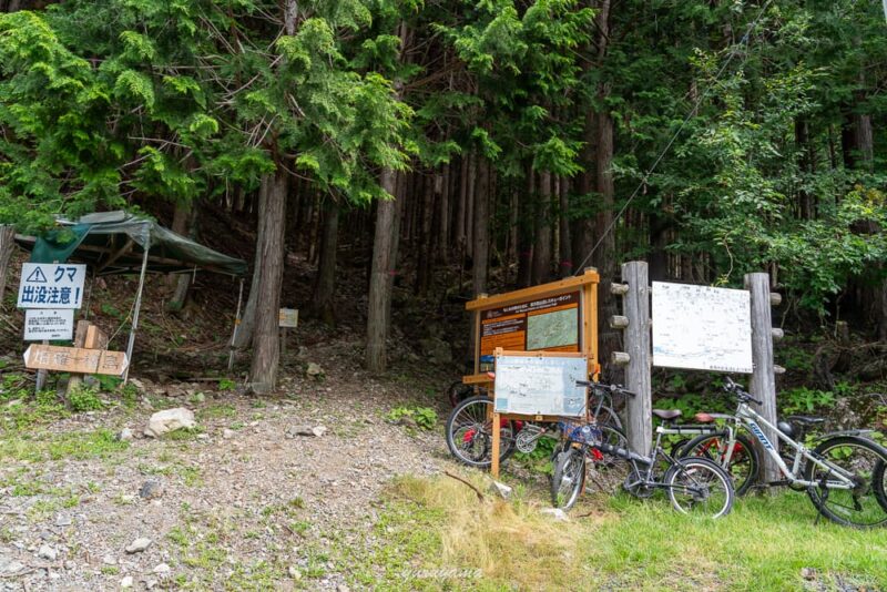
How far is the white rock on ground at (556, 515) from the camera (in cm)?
498.4
